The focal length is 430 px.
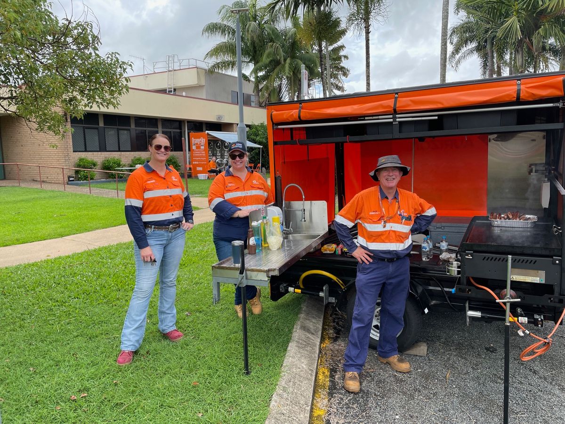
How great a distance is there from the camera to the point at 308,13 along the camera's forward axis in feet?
45.5

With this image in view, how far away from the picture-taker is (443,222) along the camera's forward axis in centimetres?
564

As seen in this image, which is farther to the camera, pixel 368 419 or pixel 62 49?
pixel 62 49

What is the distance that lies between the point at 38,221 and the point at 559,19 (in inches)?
668

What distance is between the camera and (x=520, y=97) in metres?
3.40

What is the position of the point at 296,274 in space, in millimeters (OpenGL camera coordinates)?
(153, -671, -4551)

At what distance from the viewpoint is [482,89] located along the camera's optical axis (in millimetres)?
3654

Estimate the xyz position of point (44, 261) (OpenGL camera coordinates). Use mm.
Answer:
(-3748, -784, -6723)

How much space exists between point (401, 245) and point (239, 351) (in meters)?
1.73

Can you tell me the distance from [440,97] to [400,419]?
2.61 meters

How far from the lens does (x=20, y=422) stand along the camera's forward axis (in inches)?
111

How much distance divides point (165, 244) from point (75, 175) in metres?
18.4

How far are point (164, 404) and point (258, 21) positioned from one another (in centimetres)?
2866

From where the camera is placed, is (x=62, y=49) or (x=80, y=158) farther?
(x=80, y=158)

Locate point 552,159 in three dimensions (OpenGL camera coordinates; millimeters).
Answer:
(3008, 579, -4738)

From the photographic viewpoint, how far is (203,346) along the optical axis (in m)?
3.94

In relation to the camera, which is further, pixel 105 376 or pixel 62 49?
pixel 62 49

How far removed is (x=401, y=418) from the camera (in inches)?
122

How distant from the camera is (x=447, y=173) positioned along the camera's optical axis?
5.83 meters

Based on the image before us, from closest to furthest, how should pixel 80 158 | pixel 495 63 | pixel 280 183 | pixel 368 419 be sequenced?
pixel 368 419
pixel 280 183
pixel 80 158
pixel 495 63

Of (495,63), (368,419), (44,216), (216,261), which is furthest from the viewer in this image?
(495,63)

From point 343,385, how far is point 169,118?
2340cm

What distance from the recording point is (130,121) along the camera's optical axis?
23.3m
